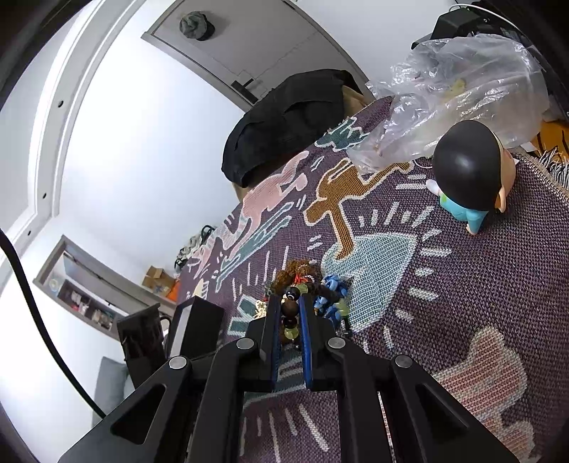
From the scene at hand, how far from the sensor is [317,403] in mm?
159

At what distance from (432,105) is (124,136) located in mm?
2144

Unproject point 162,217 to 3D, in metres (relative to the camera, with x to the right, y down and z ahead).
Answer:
(-1.270, -0.281, 1.950)

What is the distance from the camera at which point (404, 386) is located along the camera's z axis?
5.3 centimetres

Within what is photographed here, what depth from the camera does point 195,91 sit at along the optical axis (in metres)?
1.245

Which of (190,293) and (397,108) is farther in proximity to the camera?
(190,293)

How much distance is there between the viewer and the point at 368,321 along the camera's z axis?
0.176 metres

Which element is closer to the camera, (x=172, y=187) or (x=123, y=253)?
(x=172, y=187)

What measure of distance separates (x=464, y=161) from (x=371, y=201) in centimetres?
15.9

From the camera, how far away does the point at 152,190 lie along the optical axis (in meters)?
1.738

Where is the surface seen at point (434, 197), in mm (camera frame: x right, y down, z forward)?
(151, -49, 186)

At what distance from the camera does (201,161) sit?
1641 mm

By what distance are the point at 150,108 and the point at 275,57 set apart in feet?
3.443

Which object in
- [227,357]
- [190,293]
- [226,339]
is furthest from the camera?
[190,293]

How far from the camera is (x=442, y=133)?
13.6 centimetres

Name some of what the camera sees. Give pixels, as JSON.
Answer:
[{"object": "crumpled clear plastic bag", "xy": [452, 89]}]

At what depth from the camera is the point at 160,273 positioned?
2387 mm

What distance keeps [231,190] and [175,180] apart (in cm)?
53.2
